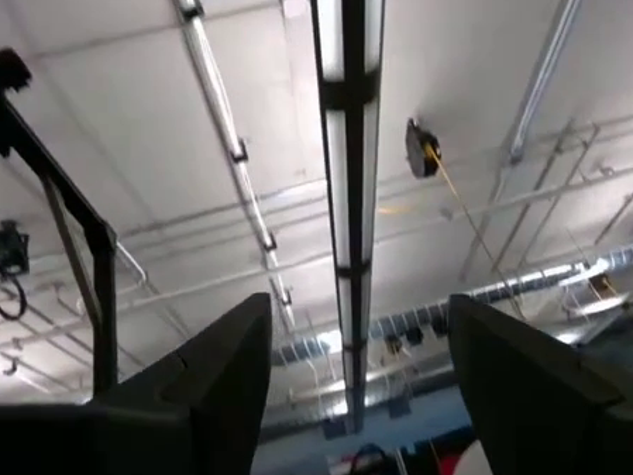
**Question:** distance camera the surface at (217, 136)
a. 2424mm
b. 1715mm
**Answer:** a.

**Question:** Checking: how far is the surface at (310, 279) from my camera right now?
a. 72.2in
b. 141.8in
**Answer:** b.

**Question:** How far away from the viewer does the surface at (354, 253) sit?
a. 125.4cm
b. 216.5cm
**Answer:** b.

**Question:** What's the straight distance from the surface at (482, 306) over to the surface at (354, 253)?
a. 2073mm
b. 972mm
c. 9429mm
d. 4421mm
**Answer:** a.

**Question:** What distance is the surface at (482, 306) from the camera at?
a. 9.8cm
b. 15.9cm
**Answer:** a.

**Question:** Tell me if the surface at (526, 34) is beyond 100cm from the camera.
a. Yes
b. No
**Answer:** a.

